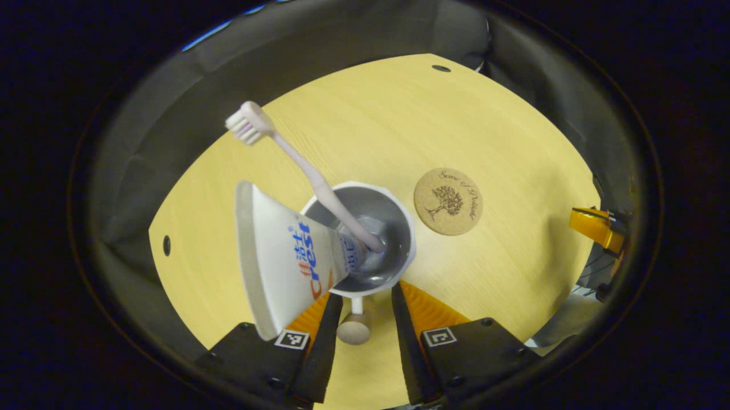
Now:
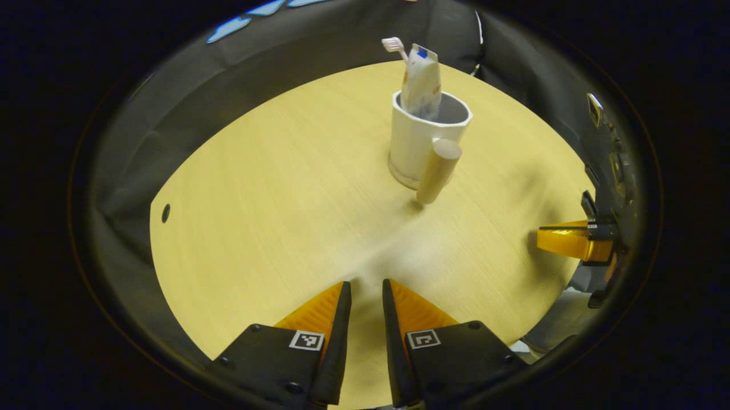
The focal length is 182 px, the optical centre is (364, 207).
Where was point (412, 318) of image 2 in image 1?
on the gripper
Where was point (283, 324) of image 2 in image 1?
on the gripper
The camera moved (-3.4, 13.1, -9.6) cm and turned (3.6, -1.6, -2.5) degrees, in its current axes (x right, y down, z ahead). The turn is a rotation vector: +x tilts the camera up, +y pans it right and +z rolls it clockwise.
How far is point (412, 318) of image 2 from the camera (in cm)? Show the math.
Same point in image 1: it moves with the camera, so can't triangulate
Estimated depth ≈ 8.5 cm
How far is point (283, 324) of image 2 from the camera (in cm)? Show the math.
Same point in image 1: it moves with the camera, so can't triangulate
Estimated depth ≈ 7.4 cm
